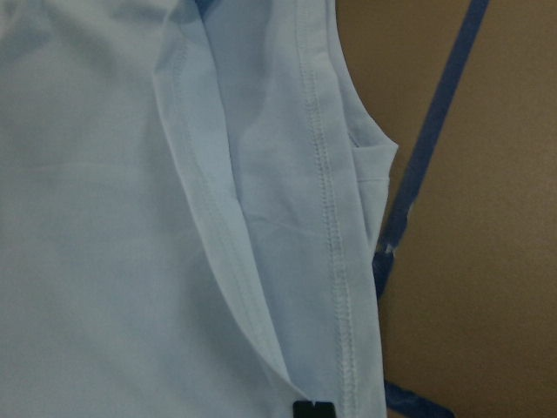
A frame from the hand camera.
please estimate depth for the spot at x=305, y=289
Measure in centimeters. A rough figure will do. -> 19
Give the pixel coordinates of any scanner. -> not in frame
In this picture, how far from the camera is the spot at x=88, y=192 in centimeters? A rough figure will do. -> 23
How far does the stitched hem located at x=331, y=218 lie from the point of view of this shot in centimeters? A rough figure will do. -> 20
